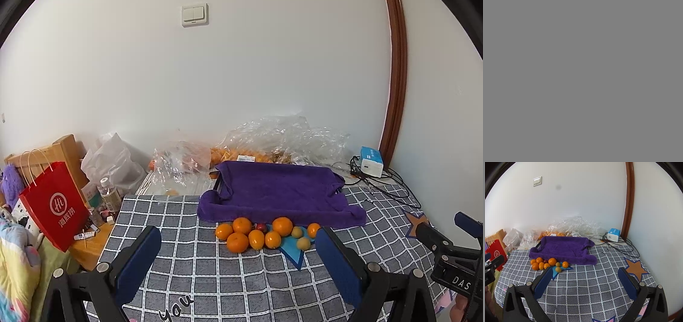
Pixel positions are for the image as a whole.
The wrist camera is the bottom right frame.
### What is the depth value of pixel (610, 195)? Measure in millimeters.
Estimated at 513 mm.

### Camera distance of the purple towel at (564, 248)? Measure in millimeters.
The purple towel at (564, 248) sits about 466 mm away.

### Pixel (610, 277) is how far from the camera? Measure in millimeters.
Its depth is about 300 mm.

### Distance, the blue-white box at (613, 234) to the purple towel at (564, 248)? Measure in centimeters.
Straight line: 36.2 cm.

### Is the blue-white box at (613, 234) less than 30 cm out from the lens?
no

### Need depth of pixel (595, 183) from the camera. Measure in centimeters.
About 45.3 cm.

